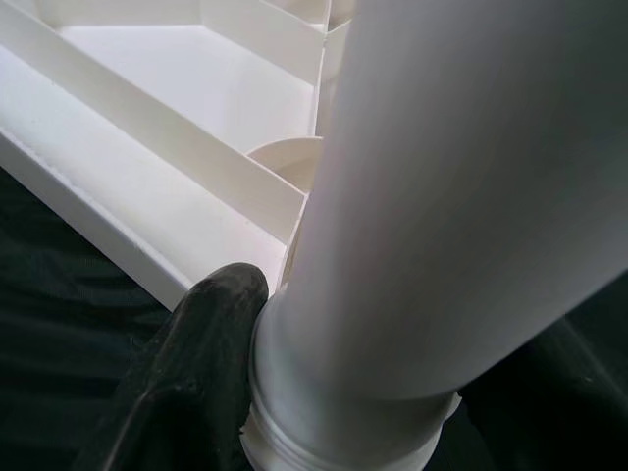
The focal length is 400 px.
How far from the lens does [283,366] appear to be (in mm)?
66

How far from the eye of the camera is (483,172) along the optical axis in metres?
0.044

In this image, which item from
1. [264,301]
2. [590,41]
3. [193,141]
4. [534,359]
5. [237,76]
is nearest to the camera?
[590,41]

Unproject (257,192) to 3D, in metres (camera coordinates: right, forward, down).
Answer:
(-0.026, 0.186, -0.017)

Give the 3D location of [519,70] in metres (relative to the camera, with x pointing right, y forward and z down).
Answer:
(0.020, 0.039, -0.015)

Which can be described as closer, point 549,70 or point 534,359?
point 549,70

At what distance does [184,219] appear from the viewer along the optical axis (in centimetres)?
18.5

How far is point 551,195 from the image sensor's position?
45 mm

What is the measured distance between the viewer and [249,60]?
29.0cm

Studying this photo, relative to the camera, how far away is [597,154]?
0.041 m

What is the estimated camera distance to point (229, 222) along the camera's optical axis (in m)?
0.190

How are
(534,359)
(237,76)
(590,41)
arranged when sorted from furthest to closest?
1. (237,76)
2. (534,359)
3. (590,41)

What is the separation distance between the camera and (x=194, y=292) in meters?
0.072

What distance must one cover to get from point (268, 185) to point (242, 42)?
165mm

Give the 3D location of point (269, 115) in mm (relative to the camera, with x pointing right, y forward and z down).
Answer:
(-28, 258, -73)

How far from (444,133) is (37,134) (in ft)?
0.727

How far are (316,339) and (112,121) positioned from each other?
0.202 metres

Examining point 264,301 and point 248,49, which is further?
point 248,49

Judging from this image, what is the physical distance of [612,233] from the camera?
4.8 centimetres

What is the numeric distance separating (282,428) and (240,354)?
0.016 meters

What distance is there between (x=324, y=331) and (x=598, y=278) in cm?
3.9

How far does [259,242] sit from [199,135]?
0.059 meters

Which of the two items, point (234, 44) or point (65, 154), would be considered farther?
point (234, 44)
